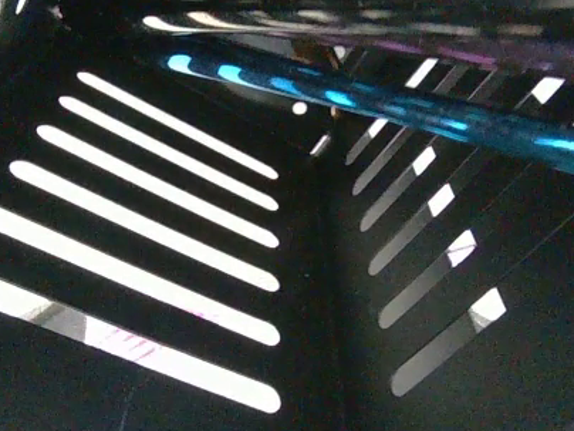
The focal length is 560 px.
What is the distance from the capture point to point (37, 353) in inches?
3.60

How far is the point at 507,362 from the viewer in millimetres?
97

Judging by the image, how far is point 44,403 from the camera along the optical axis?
0.09 metres

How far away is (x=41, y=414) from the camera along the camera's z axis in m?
0.09

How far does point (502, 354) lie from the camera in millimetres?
100
